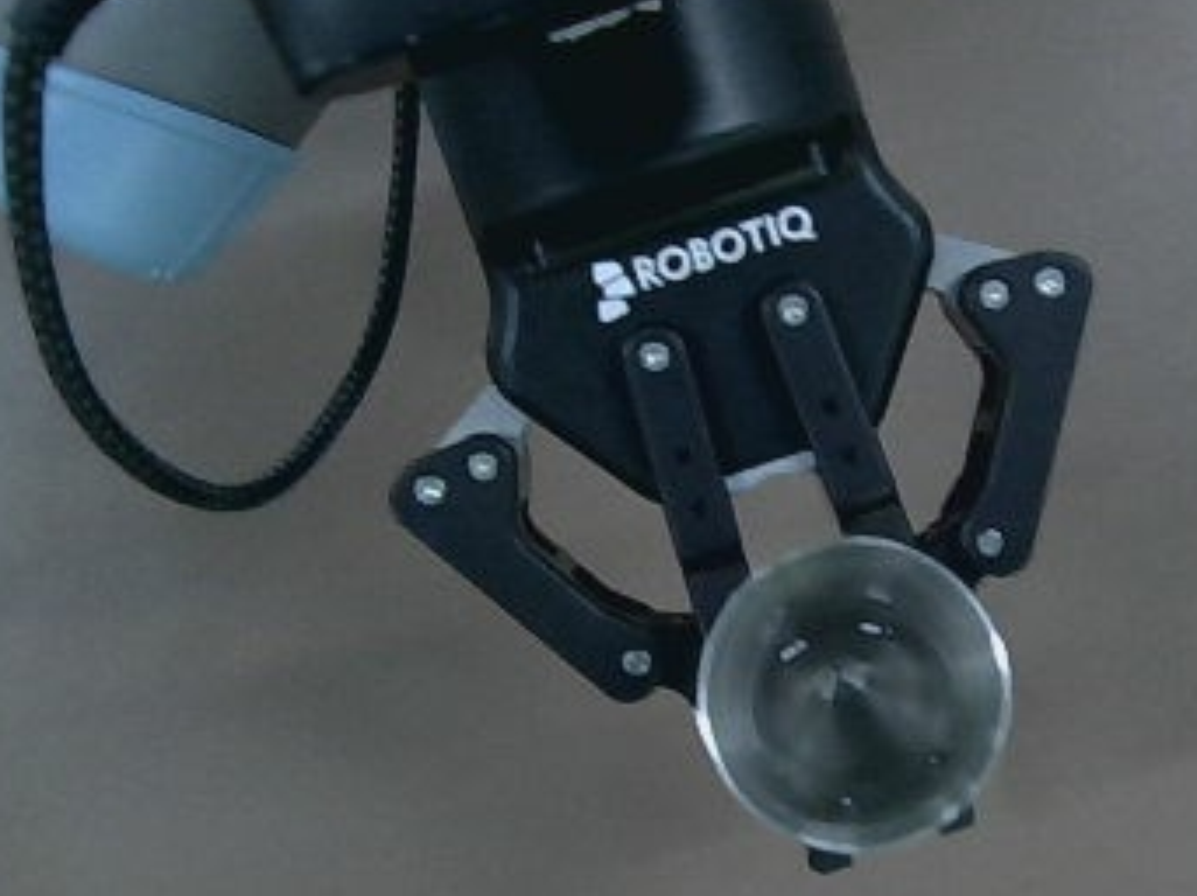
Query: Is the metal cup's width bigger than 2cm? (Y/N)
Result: Y
